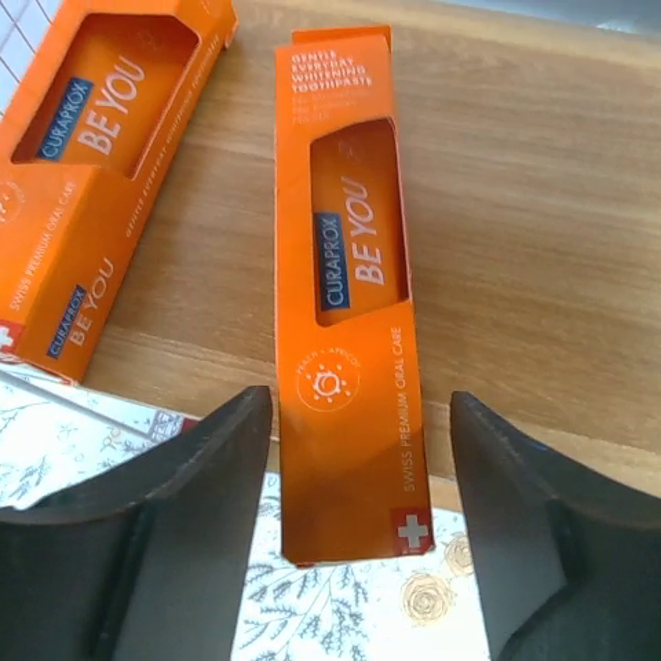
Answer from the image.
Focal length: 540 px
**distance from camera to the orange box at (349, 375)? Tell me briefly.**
Close to 13 cm.

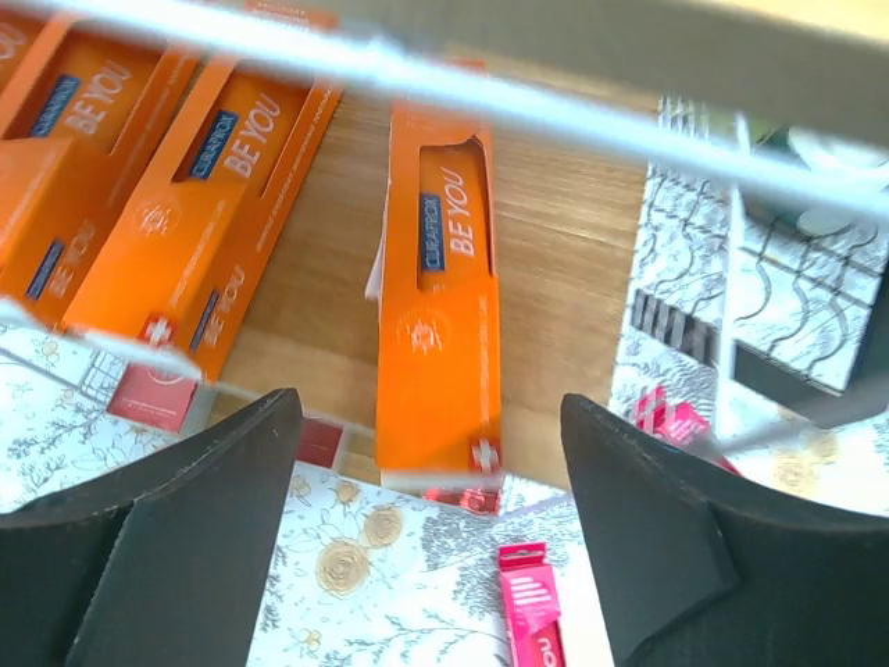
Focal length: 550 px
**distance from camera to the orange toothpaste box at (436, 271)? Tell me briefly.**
Close to 17 cm.

